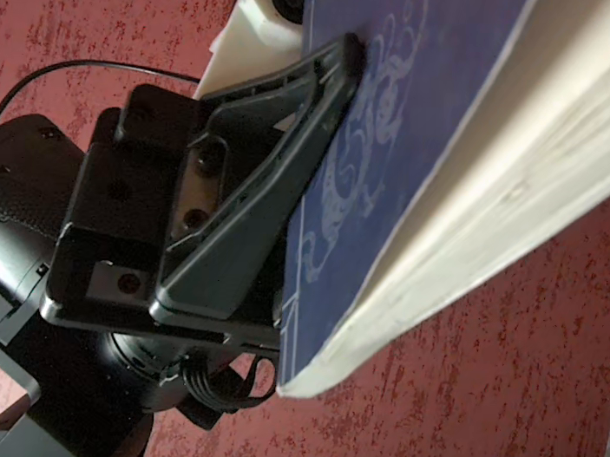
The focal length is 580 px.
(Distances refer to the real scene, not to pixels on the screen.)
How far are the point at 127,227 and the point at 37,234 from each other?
0.264ft

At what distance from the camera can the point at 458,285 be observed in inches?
3.94

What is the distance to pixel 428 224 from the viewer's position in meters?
0.093

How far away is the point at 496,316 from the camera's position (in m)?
0.606

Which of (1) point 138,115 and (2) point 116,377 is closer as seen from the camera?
(1) point 138,115

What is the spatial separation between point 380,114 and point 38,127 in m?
0.195

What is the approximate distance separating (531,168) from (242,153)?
11.8cm

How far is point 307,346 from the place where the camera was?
133mm

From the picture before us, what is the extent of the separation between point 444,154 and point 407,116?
1.9 cm

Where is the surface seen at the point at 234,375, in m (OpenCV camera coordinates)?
(-0.024, 0.052, 0.243)

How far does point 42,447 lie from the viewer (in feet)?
0.850

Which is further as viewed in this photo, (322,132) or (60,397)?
(60,397)

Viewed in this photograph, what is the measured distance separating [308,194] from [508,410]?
54.2 centimetres

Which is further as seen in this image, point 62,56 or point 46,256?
point 62,56

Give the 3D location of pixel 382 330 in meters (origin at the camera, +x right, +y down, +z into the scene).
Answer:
(0.016, 0.018, 0.115)

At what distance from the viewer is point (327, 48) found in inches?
5.61

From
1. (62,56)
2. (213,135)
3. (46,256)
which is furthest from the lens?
(62,56)

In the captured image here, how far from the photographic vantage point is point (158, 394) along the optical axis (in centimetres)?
24.8

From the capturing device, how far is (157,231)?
0.193 metres

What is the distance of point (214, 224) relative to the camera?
0.535 ft

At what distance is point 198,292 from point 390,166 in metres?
0.077

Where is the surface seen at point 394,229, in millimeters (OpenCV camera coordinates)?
(16, 0, 101)

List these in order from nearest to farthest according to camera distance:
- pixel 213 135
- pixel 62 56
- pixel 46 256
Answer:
pixel 213 135 < pixel 46 256 < pixel 62 56
